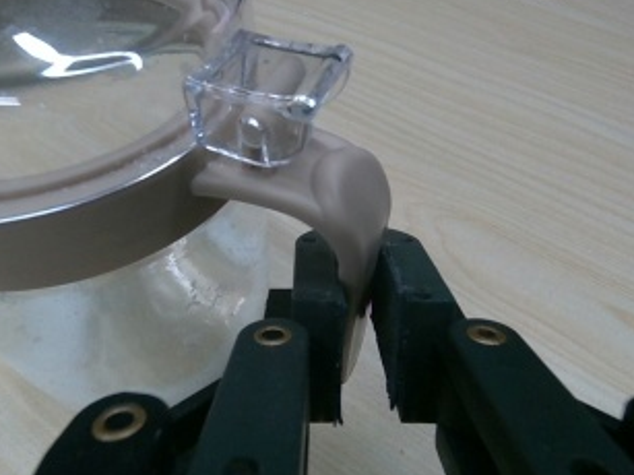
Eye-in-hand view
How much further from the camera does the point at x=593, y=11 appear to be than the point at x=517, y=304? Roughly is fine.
Roughly 15 cm.
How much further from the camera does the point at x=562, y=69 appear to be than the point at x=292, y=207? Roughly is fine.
Roughly 18 cm.
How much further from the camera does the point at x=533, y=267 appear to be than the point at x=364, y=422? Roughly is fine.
Roughly 4 cm.
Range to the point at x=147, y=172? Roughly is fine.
Roughly 8 cm.
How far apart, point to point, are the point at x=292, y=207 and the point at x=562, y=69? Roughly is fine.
Roughly 25 cm.
